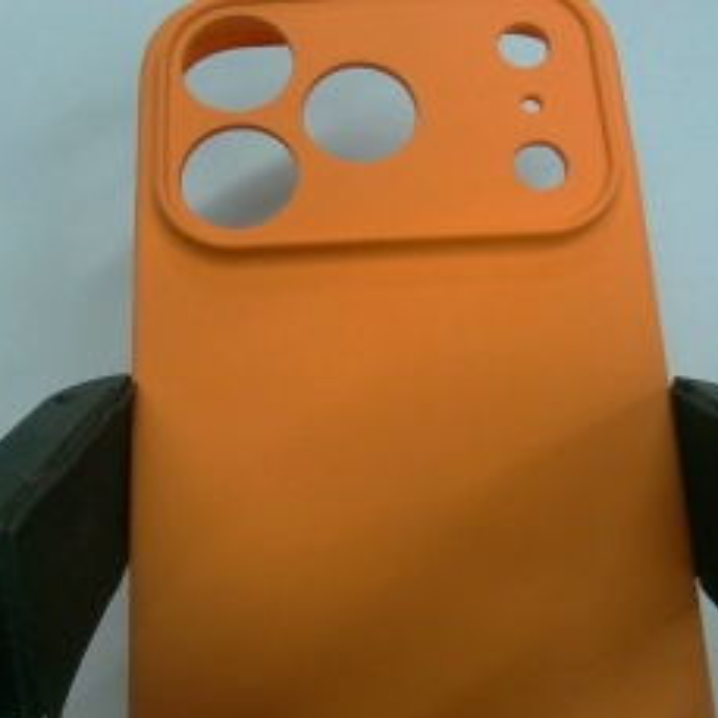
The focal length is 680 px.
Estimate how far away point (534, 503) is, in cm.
8.0
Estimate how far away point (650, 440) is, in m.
0.082
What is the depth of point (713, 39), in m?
0.163
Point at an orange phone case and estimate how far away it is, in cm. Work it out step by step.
Pixel: (415, 584)
Edges: (136, 376), (666, 376)
Apparent size = 666 − 136 = 530 px
Actual size ≈ 6.6 cm
Depth = focal length × actual size / apparent size = 680 × 6.6 / 530 = 8.5 cm
